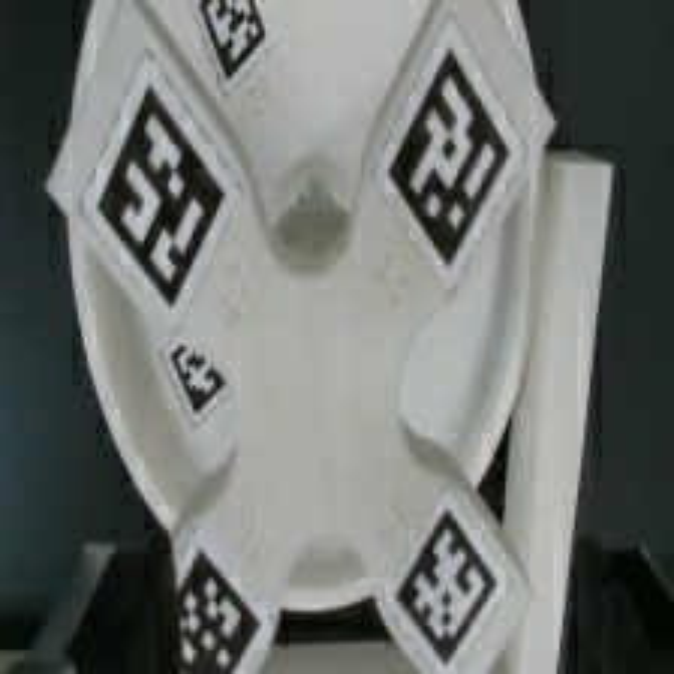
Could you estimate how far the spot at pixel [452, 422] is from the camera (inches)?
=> Approximately 9.4 in.
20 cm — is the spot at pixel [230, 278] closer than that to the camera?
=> yes
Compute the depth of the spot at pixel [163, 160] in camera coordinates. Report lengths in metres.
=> Estimated at 0.106 m.
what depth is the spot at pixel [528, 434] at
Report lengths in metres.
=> Roughly 0.222 m from the viewpoint.
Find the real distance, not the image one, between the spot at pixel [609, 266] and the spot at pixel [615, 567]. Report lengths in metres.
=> I'd say 0.185 m.
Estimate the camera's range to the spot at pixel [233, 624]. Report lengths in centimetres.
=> Somewhere near 12.5 cm.
